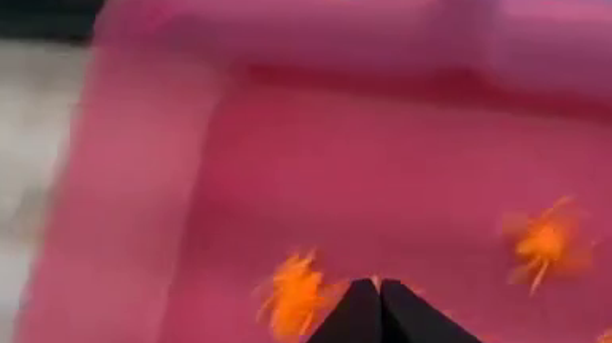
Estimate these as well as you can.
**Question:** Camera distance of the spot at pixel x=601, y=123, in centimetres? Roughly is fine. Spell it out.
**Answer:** Eighteen centimetres

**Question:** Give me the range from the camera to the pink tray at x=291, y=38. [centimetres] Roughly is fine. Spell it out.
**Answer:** Nineteen centimetres

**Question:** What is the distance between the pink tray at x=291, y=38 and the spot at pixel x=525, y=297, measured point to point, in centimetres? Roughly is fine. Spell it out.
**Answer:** Twelve centimetres

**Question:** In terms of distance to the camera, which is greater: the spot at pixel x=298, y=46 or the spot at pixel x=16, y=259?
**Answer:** The spot at pixel x=16, y=259

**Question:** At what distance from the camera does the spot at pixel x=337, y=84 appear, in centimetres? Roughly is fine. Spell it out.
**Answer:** Twenty-one centimetres

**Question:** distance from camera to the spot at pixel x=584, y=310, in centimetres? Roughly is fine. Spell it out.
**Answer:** Seventeen centimetres

